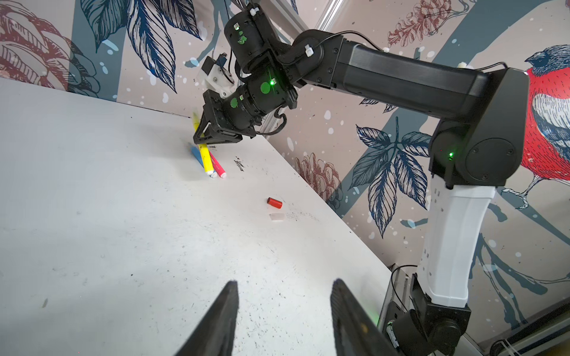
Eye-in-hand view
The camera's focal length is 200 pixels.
- What lateral direction should the gripper take to approach the yellow marker near column 208, row 168?
(a) right
(b) left
- (b) left
- Robot gripper question: is the red cap near column 272, row 202 within 1000mm of the fingertips in a straight line?
(a) Yes
(b) No
- (a) Yes
